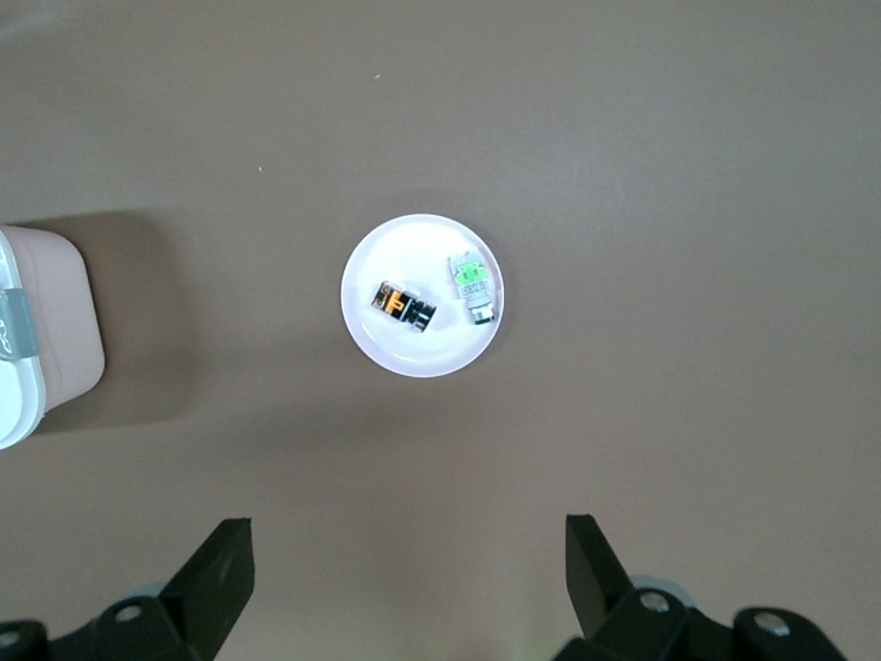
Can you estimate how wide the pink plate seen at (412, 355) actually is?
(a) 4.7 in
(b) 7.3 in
b
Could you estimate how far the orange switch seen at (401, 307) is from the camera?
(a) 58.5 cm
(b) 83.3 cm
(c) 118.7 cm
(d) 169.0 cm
a
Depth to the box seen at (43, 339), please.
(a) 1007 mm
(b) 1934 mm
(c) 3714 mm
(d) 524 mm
d
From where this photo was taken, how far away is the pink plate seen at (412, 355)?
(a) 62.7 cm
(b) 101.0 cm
a
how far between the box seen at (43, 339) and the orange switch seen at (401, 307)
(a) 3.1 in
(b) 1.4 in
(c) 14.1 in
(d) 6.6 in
c
